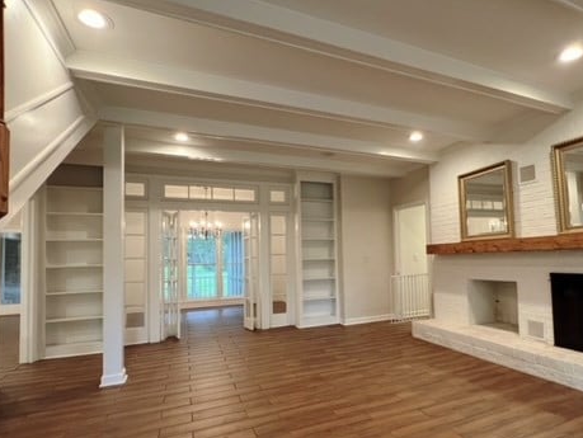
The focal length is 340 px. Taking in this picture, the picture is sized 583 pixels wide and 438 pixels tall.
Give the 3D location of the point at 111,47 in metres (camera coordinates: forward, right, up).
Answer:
(2.75, -1.30, 1.25)

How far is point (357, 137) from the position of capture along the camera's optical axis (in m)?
4.48

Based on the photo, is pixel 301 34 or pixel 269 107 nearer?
pixel 301 34

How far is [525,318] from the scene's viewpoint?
353cm

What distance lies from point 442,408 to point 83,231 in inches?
199

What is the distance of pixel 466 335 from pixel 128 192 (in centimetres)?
526

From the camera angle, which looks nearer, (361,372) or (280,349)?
(361,372)

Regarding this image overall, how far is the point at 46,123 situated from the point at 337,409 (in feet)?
9.56

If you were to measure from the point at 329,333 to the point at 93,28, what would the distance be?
4653mm

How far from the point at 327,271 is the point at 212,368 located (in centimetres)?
311

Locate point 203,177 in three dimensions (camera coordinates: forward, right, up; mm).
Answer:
(5876, -1412, 670)

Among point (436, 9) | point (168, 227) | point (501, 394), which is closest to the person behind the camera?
point (436, 9)

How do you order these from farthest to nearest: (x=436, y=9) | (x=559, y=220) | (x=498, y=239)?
(x=498, y=239) > (x=559, y=220) > (x=436, y=9)

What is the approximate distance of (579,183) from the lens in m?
3.10

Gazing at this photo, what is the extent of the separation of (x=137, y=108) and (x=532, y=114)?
14.0ft

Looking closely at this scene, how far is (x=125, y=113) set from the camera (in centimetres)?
371

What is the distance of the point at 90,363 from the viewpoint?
4363 mm

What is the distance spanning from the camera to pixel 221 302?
30.0 ft

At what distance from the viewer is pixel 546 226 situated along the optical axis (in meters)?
3.37

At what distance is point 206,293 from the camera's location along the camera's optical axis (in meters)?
9.19

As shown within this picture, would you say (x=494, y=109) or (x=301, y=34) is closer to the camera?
(x=301, y=34)

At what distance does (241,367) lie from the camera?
3.80 meters

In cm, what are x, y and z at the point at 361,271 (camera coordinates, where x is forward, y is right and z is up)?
(625, 137, -101)
